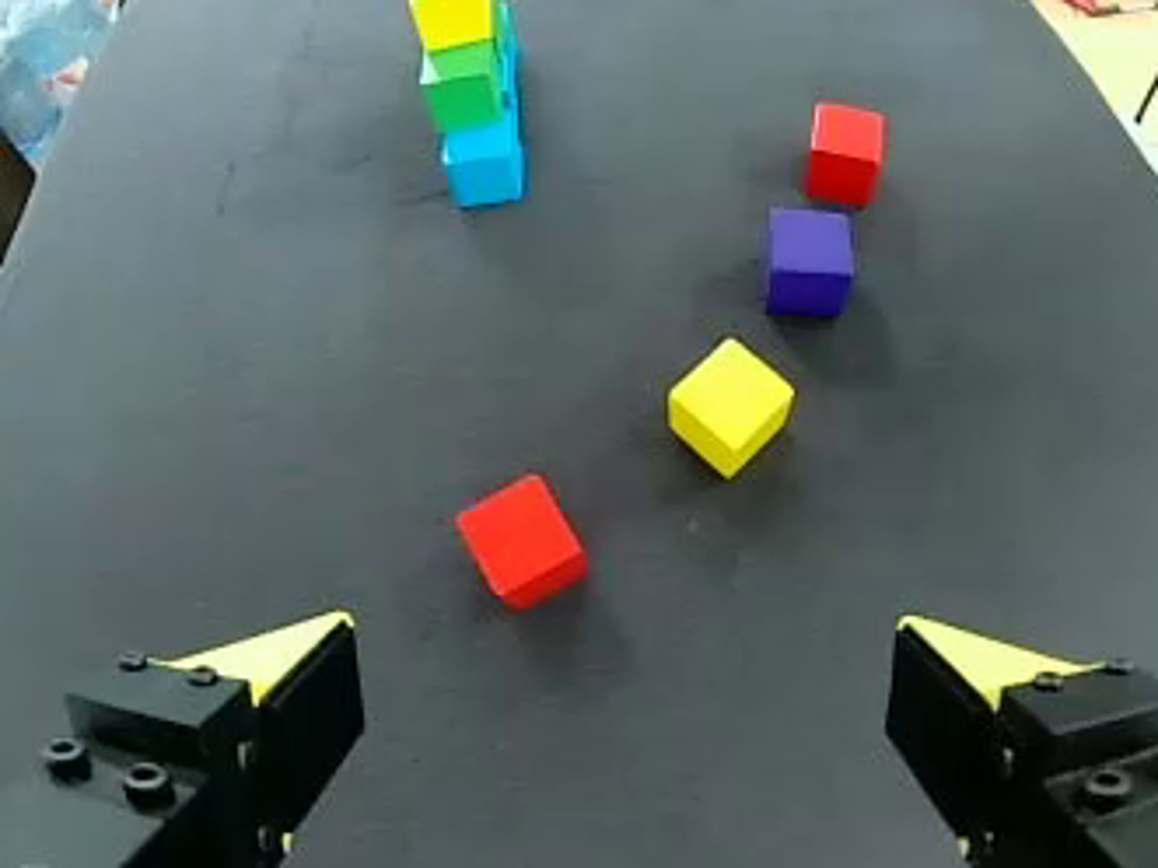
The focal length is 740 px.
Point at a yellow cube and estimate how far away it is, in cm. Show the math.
Pixel: (722, 411)
Opposite edges: (692, 371), (766, 440)
Apparent size = √((766 - 692)² + (440 - 371)²) = 101 px
Real size ≈ 3.4 cm
Distance from the camera = focal length × real size / apparent size = 740 × 3.4 / 101 = 24.9 cm
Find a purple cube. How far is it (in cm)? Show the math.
Pixel: (809, 239)
Opposite edges: (809, 211), (809, 313)
Apparent size = 313 - 211 = 102 px
Real size ≈ 3.9 cm
Distance from the camera = focal length × real size / apparent size = 740 × 3.9 / 102 = 28.3 cm
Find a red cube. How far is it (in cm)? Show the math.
Pixel: (530, 554)
Opposite edges: (480, 568), (565, 520)
Apparent size = √((565 - 480)² + (568 - 520)²) = 98 px
Real size ≈ 3.1 cm
Distance from the camera = focal length × real size / apparent size = 740 × 3.1 / 98 = 23.4 cm
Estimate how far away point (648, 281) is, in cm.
30.0
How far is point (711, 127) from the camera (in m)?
0.340
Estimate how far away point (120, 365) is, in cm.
30.1
